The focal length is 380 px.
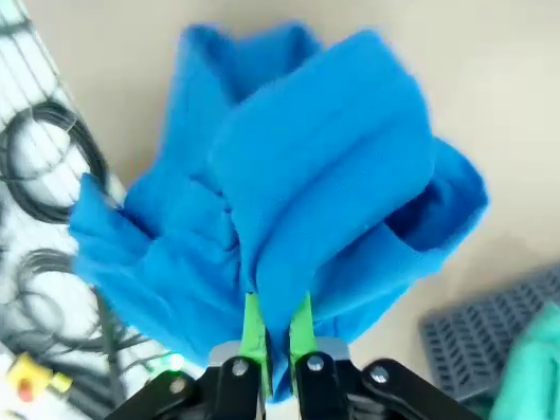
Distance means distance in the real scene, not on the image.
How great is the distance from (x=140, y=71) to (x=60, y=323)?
0.545 m

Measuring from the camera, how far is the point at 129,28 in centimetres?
26.0

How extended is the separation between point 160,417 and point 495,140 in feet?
1.080

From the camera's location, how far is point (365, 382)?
9.5 centimetres

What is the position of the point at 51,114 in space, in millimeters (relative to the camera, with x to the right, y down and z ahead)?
(-287, -124, 418)

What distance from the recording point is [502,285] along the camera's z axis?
0.381 metres

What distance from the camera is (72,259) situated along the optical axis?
543 millimetres

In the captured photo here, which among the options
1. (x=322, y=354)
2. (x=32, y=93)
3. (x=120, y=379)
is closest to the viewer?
(x=322, y=354)

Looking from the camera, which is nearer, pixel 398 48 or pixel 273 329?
pixel 273 329

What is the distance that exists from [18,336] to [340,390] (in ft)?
2.638

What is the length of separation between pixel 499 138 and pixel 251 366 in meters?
0.302

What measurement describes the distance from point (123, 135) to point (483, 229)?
1.135 ft

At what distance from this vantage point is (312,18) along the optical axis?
0.258 m

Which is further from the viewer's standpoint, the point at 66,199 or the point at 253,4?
the point at 66,199

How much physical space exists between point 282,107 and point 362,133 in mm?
27

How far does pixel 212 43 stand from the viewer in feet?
0.806

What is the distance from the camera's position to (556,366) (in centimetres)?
22.8

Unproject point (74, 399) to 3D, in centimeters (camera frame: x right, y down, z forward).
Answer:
(-45.5, 40.5, 68.9)

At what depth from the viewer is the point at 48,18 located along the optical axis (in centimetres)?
25.0

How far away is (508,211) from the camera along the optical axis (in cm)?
33.7

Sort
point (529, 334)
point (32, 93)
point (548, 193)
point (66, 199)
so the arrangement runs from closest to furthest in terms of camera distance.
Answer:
point (529, 334)
point (548, 193)
point (32, 93)
point (66, 199)

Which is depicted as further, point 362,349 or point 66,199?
point 66,199

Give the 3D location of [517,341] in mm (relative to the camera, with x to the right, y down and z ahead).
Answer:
(230, 124, 308)
